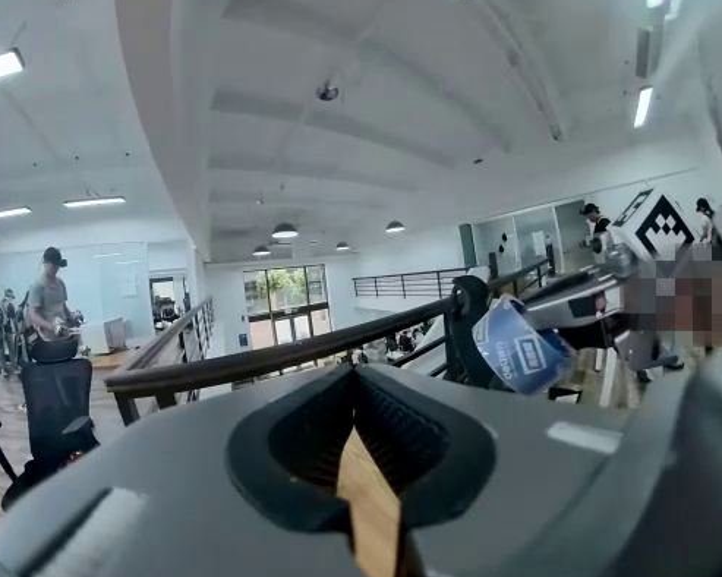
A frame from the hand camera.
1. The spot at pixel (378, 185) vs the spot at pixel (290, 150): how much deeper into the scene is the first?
Around 1.74 metres
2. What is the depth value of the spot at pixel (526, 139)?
Around 3.37 metres
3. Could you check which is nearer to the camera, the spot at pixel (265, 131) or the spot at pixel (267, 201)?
The spot at pixel (265, 131)
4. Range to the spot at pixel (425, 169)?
Around 4.89 metres
